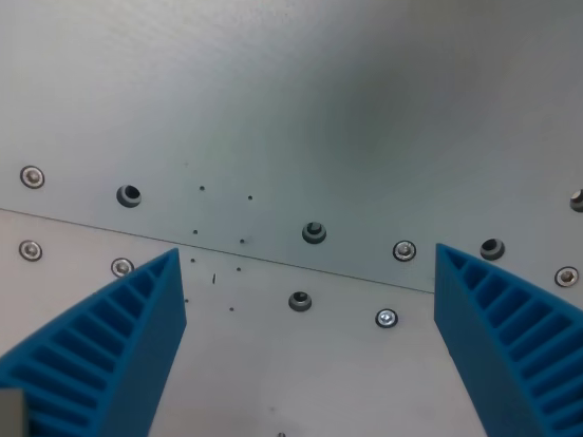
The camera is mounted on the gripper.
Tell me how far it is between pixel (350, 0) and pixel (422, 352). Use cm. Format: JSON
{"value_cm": 32.2}

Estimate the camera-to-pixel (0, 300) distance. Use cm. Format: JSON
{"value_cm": 58.8}

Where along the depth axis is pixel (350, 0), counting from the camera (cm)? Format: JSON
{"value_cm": 45.5}

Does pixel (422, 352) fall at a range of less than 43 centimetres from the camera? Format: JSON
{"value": false}

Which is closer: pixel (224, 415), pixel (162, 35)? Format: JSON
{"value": "pixel (162, 35)"}

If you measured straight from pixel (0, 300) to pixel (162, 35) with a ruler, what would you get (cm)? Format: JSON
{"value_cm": 29.2}

